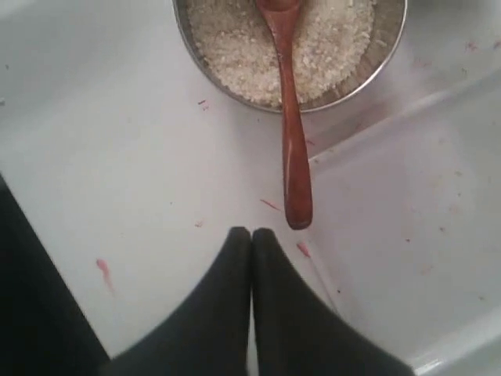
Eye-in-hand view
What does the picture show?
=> It shows a dark gripper near a reddish-brown spoon resting in a metal bowl of pale grains on a white, red-marked surface.
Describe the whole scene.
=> A metal bowl holding pale, rice-like grains sits on a white surface, with a reddish-brown spoon resting in it and its handle extending over the rim. The surface has several small red marks on it. The dark gripper reaches in from the bottom edge, and there is a dark area along the left side.
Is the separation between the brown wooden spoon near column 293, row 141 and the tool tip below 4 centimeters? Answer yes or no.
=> No
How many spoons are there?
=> There is one spoon.
